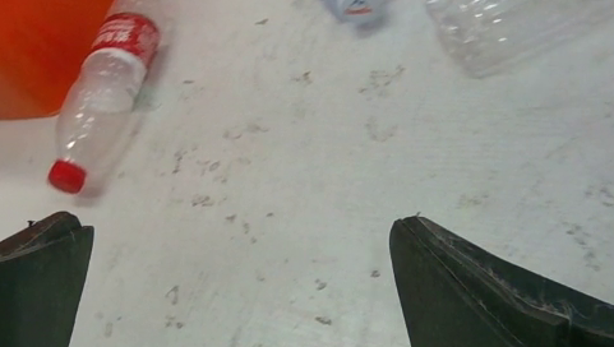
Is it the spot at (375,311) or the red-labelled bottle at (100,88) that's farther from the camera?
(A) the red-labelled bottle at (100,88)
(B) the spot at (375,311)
A
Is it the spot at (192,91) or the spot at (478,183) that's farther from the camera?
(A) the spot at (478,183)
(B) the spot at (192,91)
B
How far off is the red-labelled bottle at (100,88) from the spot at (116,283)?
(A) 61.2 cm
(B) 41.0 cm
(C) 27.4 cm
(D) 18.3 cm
D
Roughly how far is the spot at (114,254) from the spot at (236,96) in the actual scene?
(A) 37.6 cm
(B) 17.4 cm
B
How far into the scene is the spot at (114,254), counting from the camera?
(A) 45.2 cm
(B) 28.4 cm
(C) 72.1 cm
A
